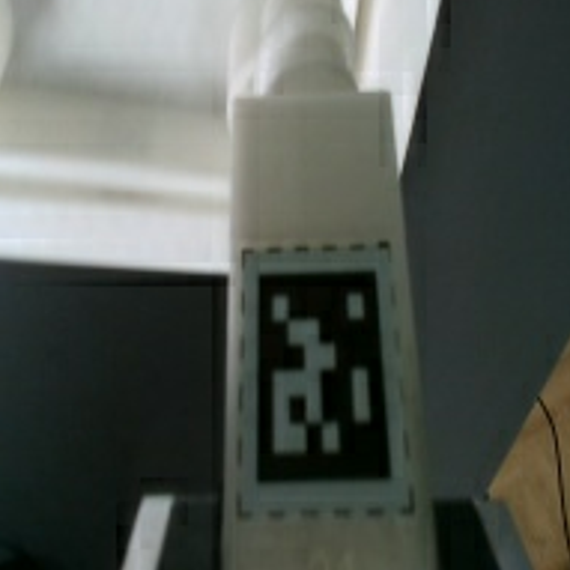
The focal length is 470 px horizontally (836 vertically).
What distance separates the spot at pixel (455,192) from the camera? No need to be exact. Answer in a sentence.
Relative to the camera, the spot at pixel (455,192) sits at a depth of 24 centimetres.

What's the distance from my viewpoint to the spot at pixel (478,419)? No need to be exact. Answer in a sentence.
The estimated depth of the spot at pixel (478,419) from the camera is 33 centimetres.

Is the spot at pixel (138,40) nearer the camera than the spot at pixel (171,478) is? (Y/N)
Y

